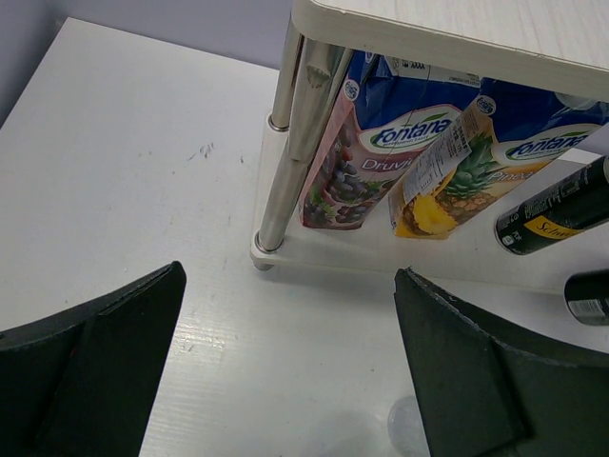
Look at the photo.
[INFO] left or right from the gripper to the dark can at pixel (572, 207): right
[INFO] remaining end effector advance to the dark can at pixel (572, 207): 16.7 cm
